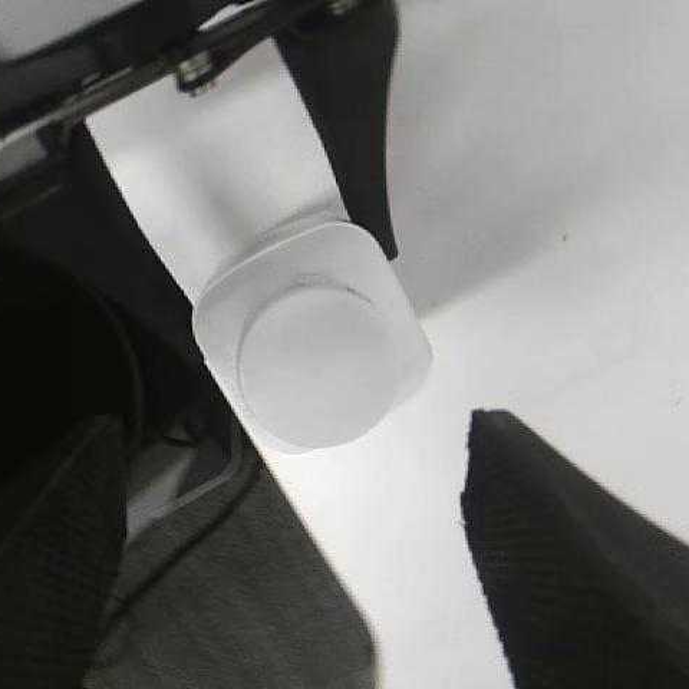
The left/right gap between the gripper fingers and the cap at pixel 316,358 measures 5 millimetres right.
In the pointing direction, the distance still to close between the jaws and the cap at pixel 316,358 is 50 millimetres.
